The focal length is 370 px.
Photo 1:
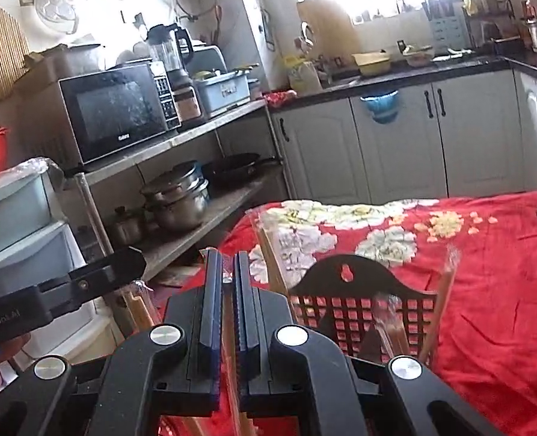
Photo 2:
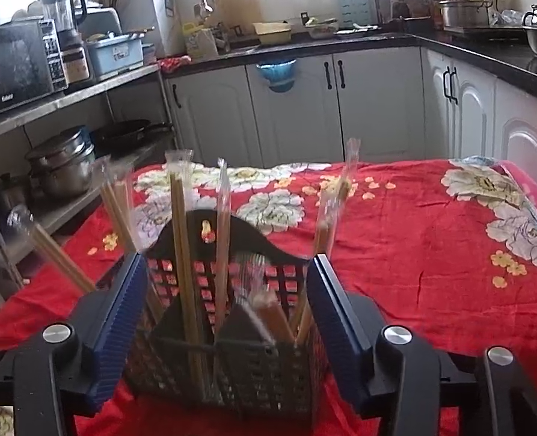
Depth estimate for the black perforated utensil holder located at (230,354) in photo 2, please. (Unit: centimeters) 23 cm
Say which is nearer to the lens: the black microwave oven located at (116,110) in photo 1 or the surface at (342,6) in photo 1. the black microwave oven located at (116,110) in photo 1
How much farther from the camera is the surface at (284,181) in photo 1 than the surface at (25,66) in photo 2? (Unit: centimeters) 109 cm
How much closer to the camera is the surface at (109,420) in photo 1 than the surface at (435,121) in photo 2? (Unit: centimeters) 135 cm
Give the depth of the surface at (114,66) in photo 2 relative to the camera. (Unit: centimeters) 139 cm
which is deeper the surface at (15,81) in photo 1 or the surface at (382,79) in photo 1 the surface at (382,79) in photo 1
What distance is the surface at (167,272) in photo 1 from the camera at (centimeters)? 129 cm
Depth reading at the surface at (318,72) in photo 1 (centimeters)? 201 cm
